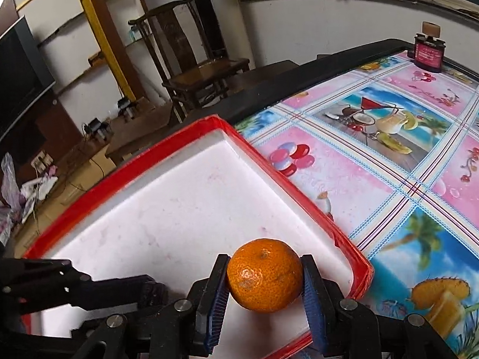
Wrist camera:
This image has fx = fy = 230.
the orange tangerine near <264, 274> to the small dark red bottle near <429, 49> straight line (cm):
42.6
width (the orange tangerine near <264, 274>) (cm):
3.5
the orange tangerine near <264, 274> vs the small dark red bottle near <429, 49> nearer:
orange tangerine
